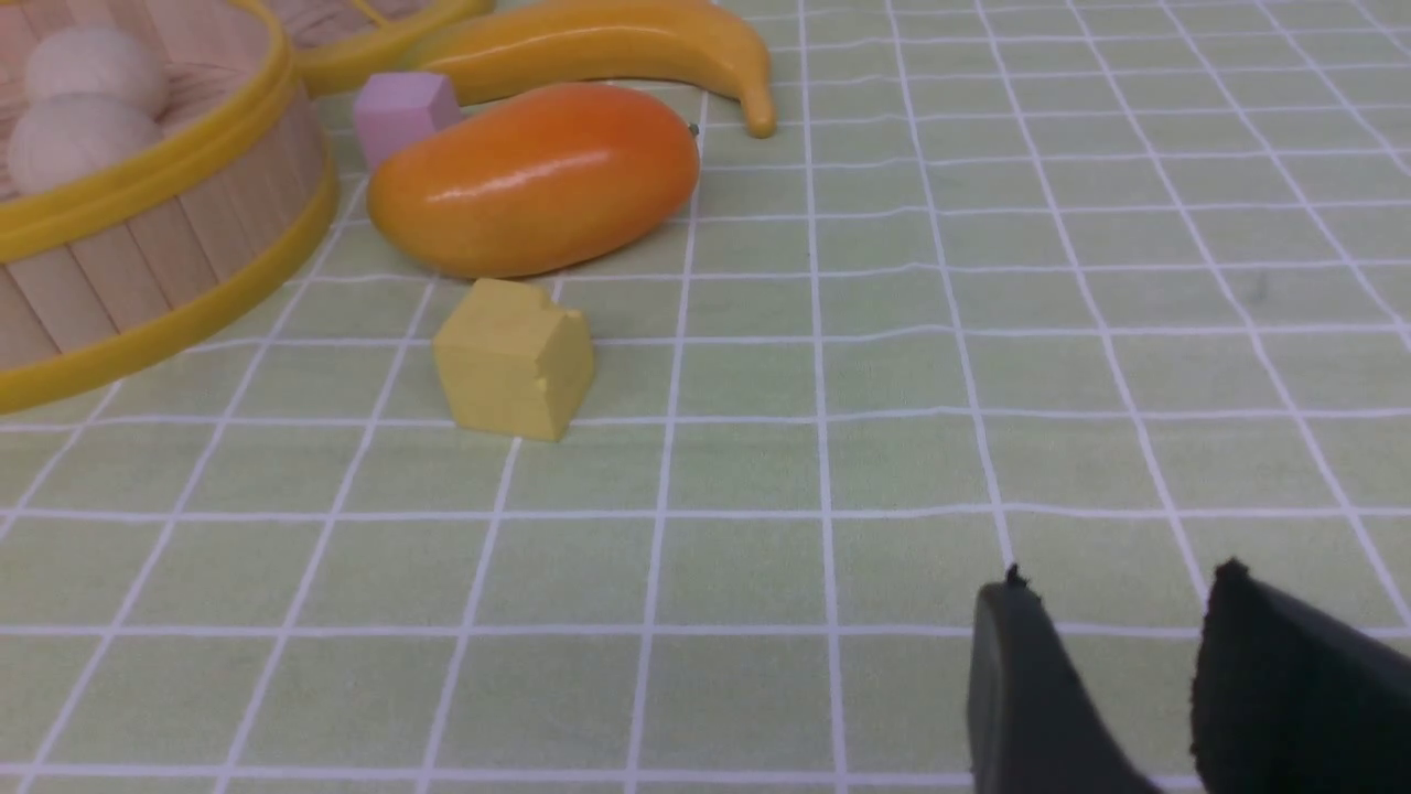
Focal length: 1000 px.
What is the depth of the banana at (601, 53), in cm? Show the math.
True span ~ 17.1 cm
Endpoints: (429, 34), (769, 73)
Apparent span = sqrt((769 - 429)**2 + (73 - 34)**2) = 342 px
Depth = focal length * true span / apparent span = 1000 * 17.1 / 342 = 50.0 cm
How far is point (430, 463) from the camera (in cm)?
31.4
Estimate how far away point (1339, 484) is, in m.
0.288
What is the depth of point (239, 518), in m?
0.301
